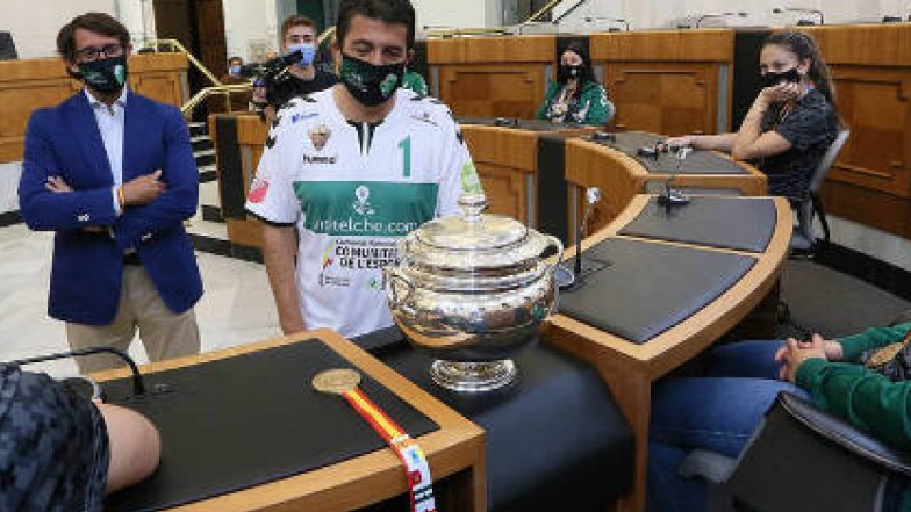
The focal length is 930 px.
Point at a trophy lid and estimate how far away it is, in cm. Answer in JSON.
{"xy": [473, 240], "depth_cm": 130.6}
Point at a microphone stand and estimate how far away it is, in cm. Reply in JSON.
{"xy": [61, 355], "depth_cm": 122.2}
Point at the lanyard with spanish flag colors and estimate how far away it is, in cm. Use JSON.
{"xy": [417, 509], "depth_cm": 113.1}
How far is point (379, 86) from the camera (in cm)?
197.1
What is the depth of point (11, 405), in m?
0.892
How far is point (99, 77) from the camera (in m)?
2.394
